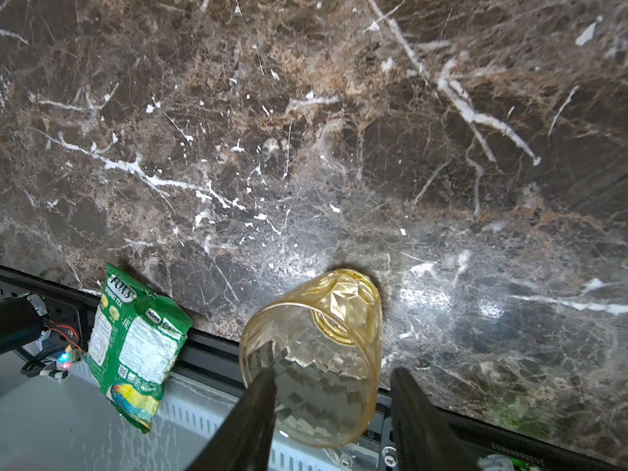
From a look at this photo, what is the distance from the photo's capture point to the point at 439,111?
175mm

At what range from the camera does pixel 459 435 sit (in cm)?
20.3

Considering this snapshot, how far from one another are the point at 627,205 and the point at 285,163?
0.758 ft

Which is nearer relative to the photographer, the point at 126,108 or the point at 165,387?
the point at 126,108

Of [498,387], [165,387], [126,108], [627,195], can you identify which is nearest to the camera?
[627,195]

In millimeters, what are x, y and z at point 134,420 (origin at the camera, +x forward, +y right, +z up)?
(329, -209, -204)

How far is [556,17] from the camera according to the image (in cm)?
14.2

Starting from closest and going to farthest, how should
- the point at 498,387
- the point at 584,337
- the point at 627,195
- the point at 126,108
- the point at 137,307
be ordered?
the point at 627,195 → the point at 584,337 → the point at 498,387 → the point at 126,108 → the point at 137,307

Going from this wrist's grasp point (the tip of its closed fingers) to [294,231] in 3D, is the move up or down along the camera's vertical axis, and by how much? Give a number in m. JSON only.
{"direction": "up", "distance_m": 0.053}

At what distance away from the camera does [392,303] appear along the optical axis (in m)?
0.213

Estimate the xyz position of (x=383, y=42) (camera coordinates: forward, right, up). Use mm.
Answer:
(182, 50, 127)

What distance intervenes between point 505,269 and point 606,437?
0.127m

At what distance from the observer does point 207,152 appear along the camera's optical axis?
261 mm

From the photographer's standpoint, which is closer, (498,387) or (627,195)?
(627,195)

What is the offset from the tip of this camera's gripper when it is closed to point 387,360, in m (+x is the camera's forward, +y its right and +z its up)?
(0.129, 0.057, -0.051)

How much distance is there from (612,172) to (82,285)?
55.7 cm

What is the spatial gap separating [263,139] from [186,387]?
28.4cm

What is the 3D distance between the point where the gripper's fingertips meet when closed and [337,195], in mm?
146

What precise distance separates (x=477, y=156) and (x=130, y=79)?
33.3 centimetres

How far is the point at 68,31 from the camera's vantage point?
1.011 ft

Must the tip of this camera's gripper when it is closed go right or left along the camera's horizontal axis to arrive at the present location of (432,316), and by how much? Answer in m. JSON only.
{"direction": "right", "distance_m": 0.087}

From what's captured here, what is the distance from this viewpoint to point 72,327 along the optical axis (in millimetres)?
386

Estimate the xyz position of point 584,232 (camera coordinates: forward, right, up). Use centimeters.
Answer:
(15.4, 17.0, 0.2)

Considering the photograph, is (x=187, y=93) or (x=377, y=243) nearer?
(x=377, y=243)

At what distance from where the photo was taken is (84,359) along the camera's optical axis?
0.373m

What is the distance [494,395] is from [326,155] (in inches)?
8.53

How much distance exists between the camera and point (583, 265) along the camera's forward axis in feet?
0.514
